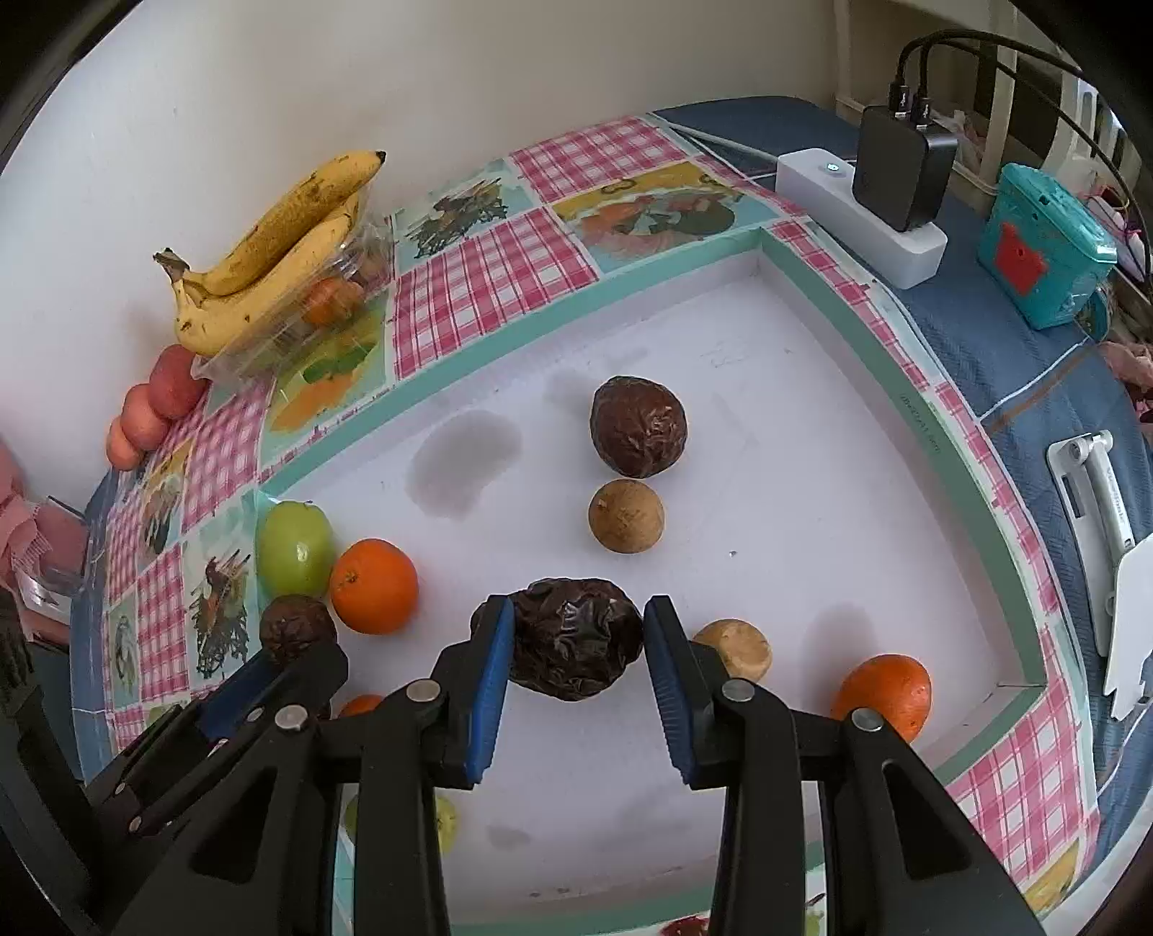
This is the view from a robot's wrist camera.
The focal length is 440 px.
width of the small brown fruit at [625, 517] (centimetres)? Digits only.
2.6
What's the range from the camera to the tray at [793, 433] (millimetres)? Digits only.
159
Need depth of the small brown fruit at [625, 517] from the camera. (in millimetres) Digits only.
144
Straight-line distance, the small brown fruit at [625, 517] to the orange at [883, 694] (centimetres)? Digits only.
10.2
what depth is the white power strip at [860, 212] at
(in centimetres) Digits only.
16.7
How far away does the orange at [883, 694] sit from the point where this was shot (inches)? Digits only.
3.9
